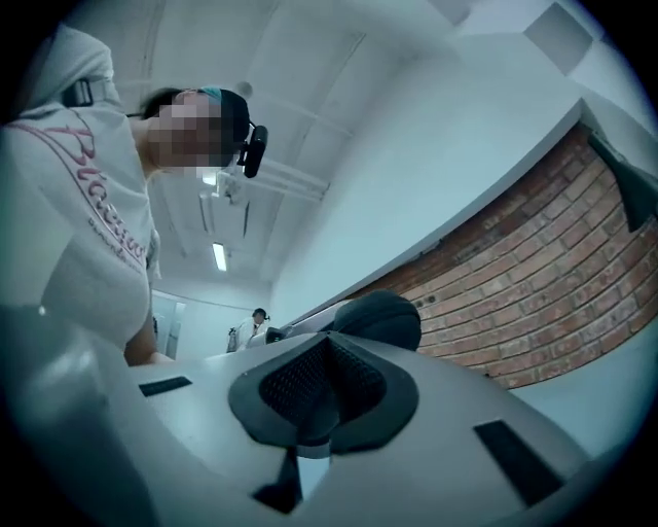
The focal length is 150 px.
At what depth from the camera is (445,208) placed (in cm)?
55.5

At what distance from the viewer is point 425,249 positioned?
72.7cm

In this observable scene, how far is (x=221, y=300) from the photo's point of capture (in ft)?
11.264

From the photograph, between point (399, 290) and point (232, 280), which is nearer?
point (399, 290)

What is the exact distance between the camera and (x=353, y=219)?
4.030ft

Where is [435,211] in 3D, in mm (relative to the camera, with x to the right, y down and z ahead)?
(468, -226, 600)

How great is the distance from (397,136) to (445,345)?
1.309 m

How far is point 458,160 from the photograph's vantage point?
50.3 cm

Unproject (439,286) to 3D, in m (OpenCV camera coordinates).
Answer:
(0.516, 0.114, 0.645)

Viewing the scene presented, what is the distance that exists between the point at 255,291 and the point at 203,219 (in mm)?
2247

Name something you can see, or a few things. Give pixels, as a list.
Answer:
- case (380, 317)

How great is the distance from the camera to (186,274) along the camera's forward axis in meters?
3.198

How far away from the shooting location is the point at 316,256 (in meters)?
1.793

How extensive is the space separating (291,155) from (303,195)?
0.538m

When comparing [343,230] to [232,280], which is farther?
[232,280]

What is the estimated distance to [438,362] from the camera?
60 millimetres

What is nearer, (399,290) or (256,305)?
(399,290)

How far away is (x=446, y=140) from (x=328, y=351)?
992 millimetres
